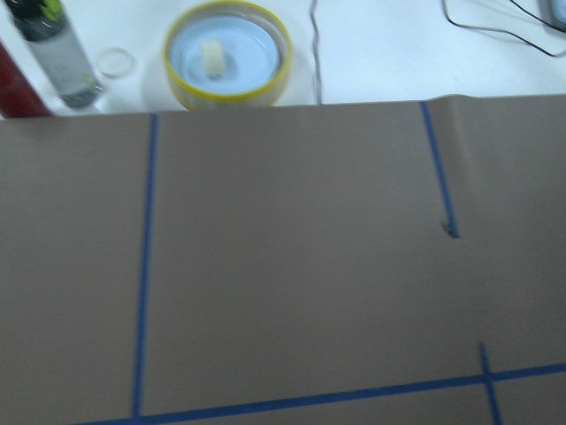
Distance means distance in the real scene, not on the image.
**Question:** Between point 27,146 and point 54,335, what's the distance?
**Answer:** approx. 22.6 cm

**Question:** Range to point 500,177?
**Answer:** approx. 52.0 cm

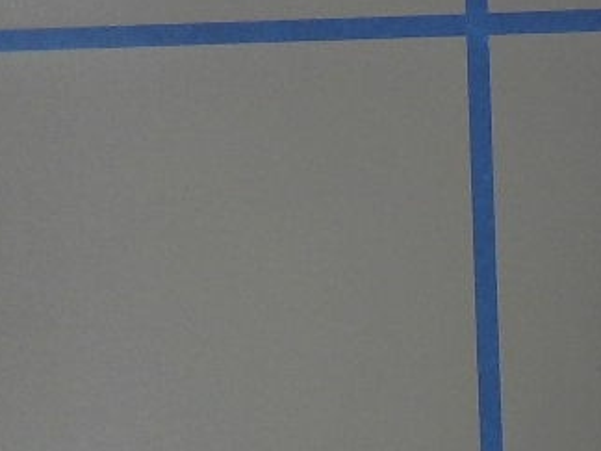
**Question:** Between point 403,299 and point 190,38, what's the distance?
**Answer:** approx. 14.2 cm

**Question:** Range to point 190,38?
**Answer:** approx. 36.8 cm

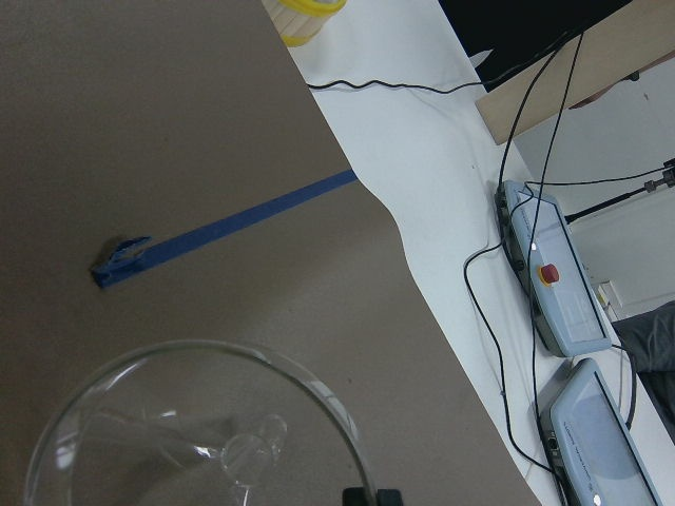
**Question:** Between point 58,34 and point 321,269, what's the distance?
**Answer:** approx. 19.7 cm

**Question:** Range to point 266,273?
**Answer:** approx. 29.1 cm

